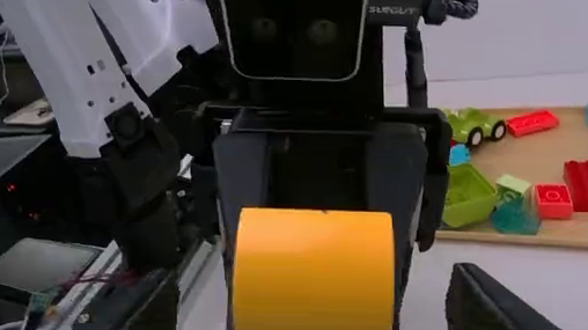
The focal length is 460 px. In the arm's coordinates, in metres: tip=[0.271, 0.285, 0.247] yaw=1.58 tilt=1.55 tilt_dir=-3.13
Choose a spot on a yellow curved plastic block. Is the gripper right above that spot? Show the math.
Yellow curved plastic block: at (314, 276)
Where the gripper would land: (316, 291)
Offset right in the picture ≈ 0.002 m
Offset up in the picture ≈ -0.006 m, after correcting for the viewing angle (in raw pixels, the point is above the landing spot)
Picture right, in the arm's axes = (cos(yaw), sin(yaw)) = (cos(1.58), sin(1.58)) = (-0.009, 1.000)
Picture up, in the arm's axes = (-sin(yaw), cos(yaw)) = (-1.000, -0.009)
Move = offset right * picture right + offset up * picture up = 0.002 * (-0.009, 1.000) + (-0.006) * (-1.000, -0.009) = (0.006, 0.002) m
New position = tip + move = (0.271, 0.285) + (0.006, 0.002) = (0.277, 0.287) m
Distance to move = sqrt(0.006^2 + 0.002^2) = 0.006 m
Lined up (within 0.02 m)? 0.006 < 0.02, so yes
